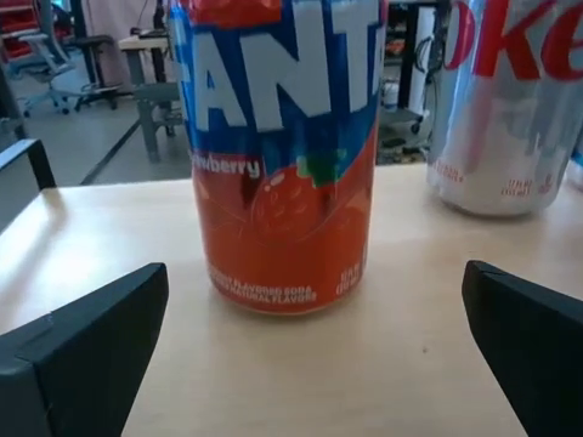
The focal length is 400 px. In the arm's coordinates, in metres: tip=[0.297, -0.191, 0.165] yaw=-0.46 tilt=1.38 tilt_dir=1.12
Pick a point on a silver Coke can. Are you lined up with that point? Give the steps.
Silver Coke can: pixel (522, 103)
Spot straight below the gripper: (324, 373)
Gap right in the image: about 0.093 m
Gap up in the image: about 0.084 m
Image right, in the arm's axes = (cos(yaw), sin(yaw)) = (cos(-0.46), sin(-0.46)) = (0.896, -0.444)
Image up, in the arm's axes = (-sin(yaw), cos(yaw)) = (0.444, 0.896)
Move = gap right * image right + gap up * image up = 0.093 * (0.896, -0.444) + 0.084 * (0.444, 0.896) = (0.121, 0.034) m
Goal = tip + move = (0.297, -0.191) + (0.121, 0.034) = (0.418, -0.157) m
Distance to move = sqrt(0.121^2 + 0.034^2) = 0.126 m
Lined up (within 0.02 m)? 0.126 >= 0.02, so no
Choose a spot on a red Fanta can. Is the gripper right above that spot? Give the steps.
Red Fanta can: pixel (281, 151)
Spot straight below the gripper: (324, 373)
Gap right in the image: about -0.009 m
Gap up in the image: about 0.023 m
Image right, in the arm's axes = (cos(yaw), sin(yaw)) = (cos(-0.46), sin(-0.46)) = (0.896, -0.444)
Image up, in the arm's axes = (-sin(yaw), cos(yaw)) = (0.444, 0.896)
Move = gap right * image right + gap up * image up = -0.009 * (0.896, -0.444) + 0.023 * (0.444, 0.896) = (0.002, 0.025) m
Goal = tip + move = (0.297, -0.191) + (0.002, 0.025) = (0.299, -0.166) m
Distance to move = sqrt(0.002^2 + 0.025^2) = 0.025 m
Lined up (within 0.02 m)? 0.025 >= 0.02, so no
